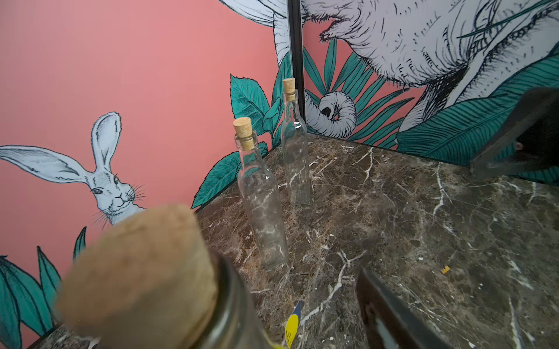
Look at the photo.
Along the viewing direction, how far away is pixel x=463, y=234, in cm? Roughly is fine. Around 37 cm.
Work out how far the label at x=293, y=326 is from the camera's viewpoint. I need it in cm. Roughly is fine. The label at x=293, y=326 sits about 30 cm away.
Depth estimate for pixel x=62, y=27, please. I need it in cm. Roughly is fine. It's about 30 cm away.
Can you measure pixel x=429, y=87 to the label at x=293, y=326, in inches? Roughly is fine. Around 25 in.
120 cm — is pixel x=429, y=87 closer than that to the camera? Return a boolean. True
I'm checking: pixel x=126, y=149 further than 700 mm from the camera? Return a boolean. False
